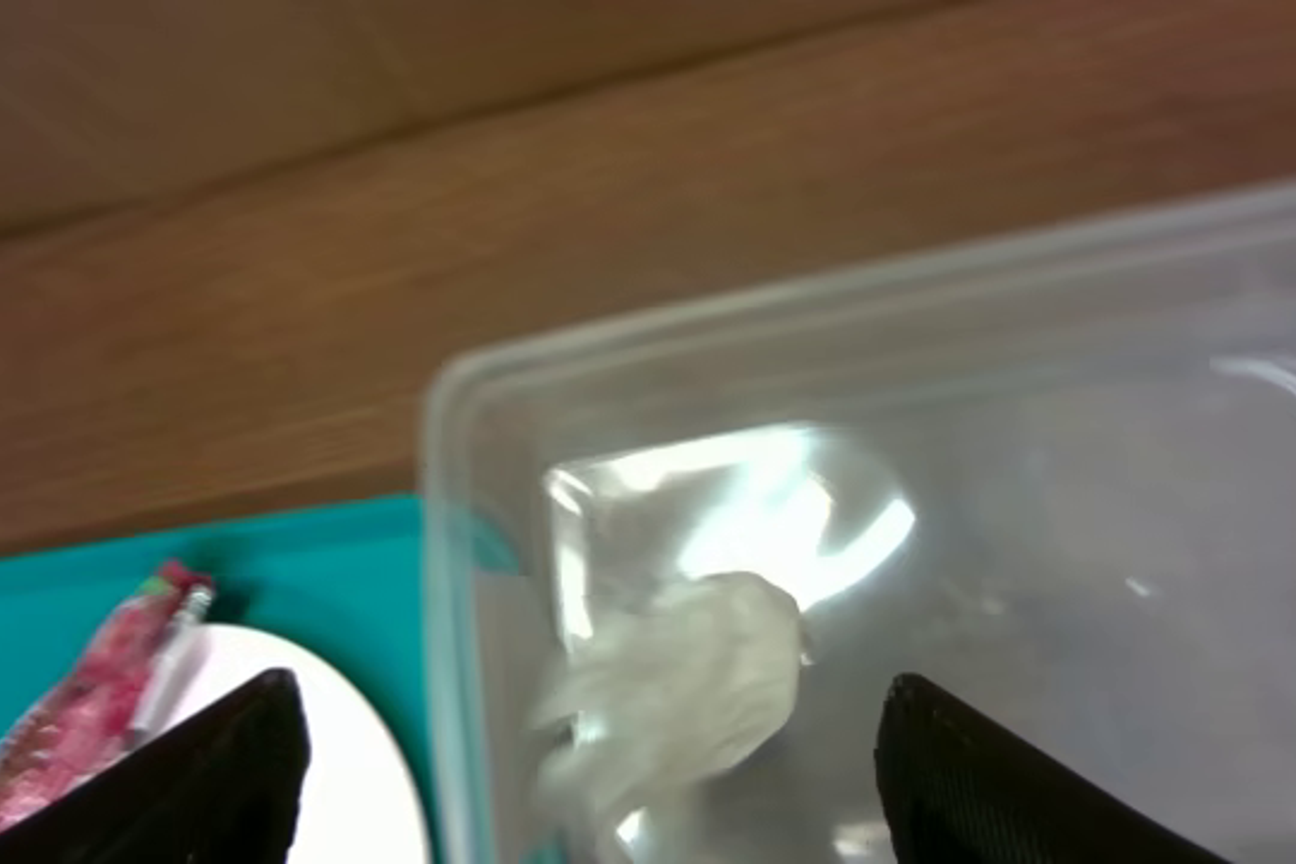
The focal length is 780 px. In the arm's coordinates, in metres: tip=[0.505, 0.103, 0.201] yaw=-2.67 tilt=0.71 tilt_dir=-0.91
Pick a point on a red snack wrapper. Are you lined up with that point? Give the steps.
Red snack wrapper: pixel (63, 742)
Where the gripper would land, going straight down: (679, 664)
Offset right in the image ≈ -0.232 m
Offset up in the image ≈ -0.031 m
Image right, in the arm's axes = (cos(yaw), sin(yaw)) = (cos(-2.67), sin(-2.67)) = (-0.891, -0.454)
Image up, in the arm's axes = (-sin(yaw), cos(yaw)) = (0.454, -0.891)
Move = offset right · image right + offset up · image up = -0.232 · (-0.891, -0.454) + (-0.031) · (0.454, -0.891) = (0.193, 0.133) m
Goal = tip + move = (0.505, 0.103) + (0.193, 0.133) = (0.698, 0.236) m
Distance to move = √(0.193² + 0.133²) = 0.234 m
Lined up (within 0.02 m)? 0.234 ≥ 0.02, so no
